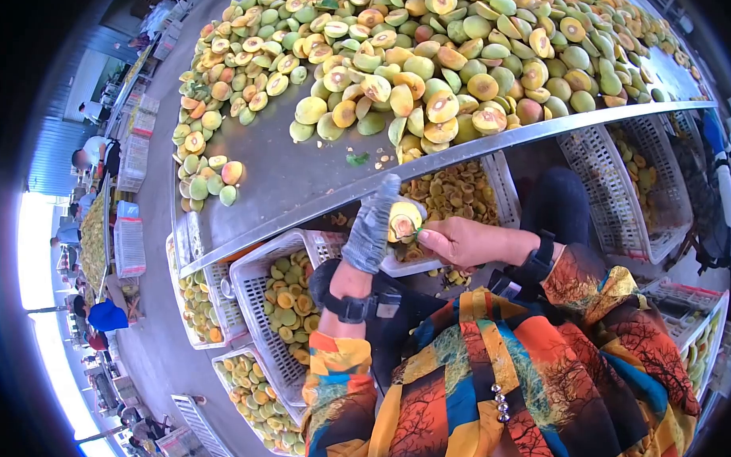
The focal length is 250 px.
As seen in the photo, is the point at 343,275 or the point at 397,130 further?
the point at 397,130

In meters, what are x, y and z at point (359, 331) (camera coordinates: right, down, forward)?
(-0.011, 0.145, 0.327)

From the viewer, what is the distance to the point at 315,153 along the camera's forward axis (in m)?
0.50

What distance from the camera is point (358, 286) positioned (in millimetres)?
309

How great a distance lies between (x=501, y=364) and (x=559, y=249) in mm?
154

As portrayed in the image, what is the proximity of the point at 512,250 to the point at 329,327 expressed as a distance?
0.25 meters

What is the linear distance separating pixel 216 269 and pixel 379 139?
0.81 meters

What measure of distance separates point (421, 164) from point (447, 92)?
0.13 meters

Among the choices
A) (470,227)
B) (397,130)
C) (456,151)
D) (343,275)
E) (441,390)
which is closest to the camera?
(441,390)

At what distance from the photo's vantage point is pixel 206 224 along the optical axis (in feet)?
2.05

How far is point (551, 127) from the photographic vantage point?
29.9 centimetres

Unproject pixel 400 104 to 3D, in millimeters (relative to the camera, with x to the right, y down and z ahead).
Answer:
(53, -205, 365)

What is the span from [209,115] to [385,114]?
55.4 centimetres

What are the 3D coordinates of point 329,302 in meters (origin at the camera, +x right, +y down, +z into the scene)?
(-0.049, 0.096, 0.311)

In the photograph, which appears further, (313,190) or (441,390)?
(313,190)

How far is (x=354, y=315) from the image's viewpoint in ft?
0.99

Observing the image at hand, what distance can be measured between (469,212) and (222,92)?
2.687 ft

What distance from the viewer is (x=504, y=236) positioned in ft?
0.83

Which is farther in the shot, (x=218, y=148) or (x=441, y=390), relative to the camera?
(x=218, y=148)

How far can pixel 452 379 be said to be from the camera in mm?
218

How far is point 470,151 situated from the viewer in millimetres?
347

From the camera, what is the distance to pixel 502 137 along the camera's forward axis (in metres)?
0.33

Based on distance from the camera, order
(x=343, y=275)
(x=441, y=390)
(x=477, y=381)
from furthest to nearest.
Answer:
(x=343, y=275) > (x=441, y=390) > (x=477, y=381)
